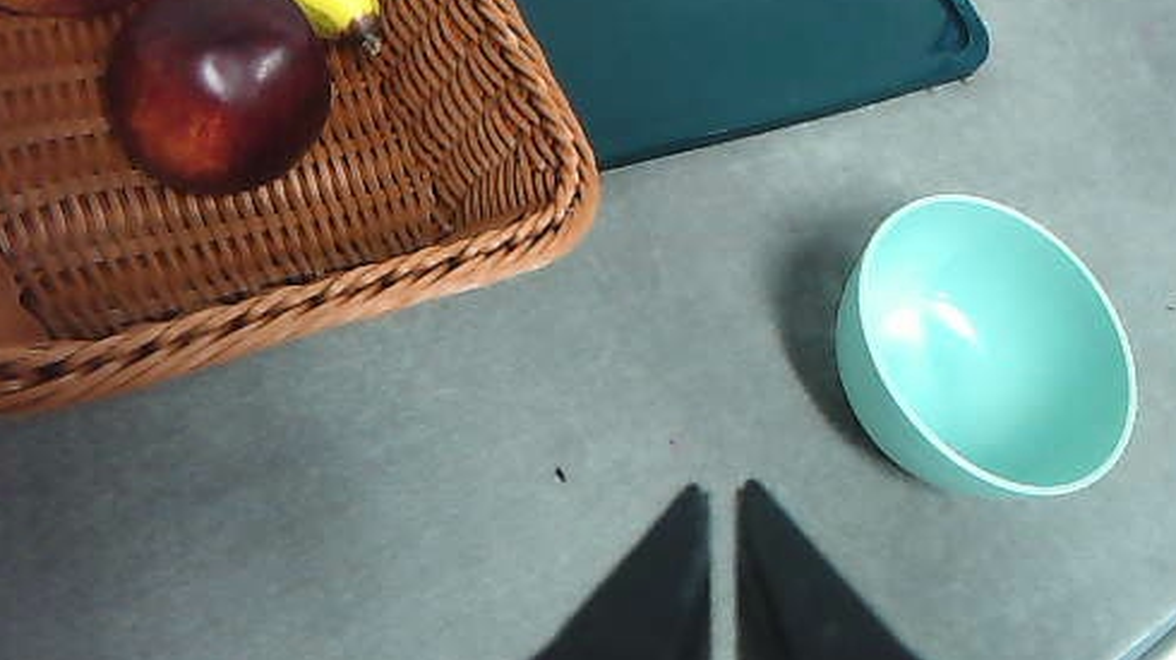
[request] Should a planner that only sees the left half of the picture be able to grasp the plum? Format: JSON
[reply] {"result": "yes"}
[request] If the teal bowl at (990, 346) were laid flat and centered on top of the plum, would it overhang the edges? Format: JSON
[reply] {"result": "yes"}
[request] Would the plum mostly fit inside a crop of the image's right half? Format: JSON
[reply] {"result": "no"}
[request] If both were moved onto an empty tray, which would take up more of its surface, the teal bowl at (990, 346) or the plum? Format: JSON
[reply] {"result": "the teal bowl"}
